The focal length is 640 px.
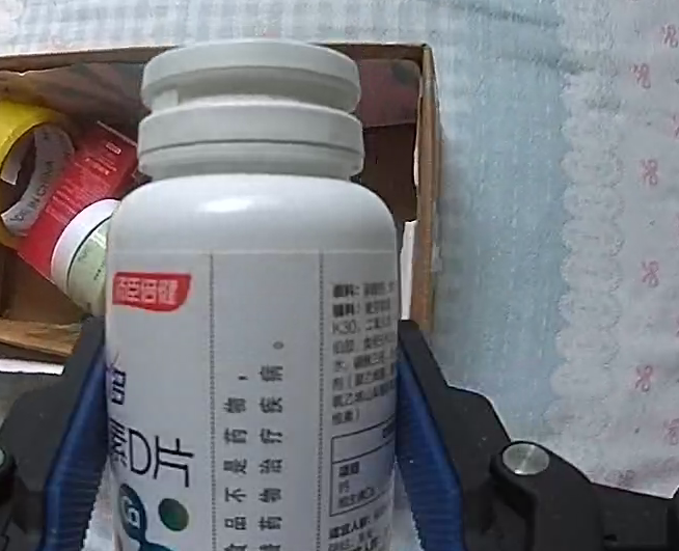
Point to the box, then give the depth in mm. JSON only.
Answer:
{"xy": [426, 132], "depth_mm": 282}

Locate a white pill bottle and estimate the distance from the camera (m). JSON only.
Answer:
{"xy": [254, 402], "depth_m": 0.084}

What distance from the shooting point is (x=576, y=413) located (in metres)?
0.346

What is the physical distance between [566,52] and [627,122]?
59 mm

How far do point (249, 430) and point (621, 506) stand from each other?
54 millimetres

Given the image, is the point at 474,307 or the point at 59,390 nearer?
the point at 59,390

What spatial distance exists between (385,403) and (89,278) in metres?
0.288

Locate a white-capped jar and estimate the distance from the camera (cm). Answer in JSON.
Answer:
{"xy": [85, 251], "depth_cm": 34.4}

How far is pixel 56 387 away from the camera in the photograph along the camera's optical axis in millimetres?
91

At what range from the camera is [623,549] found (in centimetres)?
7.5

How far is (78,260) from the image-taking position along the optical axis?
34.5 centimetres

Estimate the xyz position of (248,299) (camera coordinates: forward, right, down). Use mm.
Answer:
(84, -12, 3)

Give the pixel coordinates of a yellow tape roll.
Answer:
(2,168)

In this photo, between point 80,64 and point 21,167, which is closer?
point 80,64

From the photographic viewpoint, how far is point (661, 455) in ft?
1.085

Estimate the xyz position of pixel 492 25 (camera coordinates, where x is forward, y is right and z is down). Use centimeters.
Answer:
(37.7, 10.2, -15.5)

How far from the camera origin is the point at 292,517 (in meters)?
0.086

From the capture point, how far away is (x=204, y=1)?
1.378 ft

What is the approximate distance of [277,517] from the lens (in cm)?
8.5

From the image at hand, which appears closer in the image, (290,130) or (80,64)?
(290,130)

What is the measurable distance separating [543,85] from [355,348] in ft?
1.086
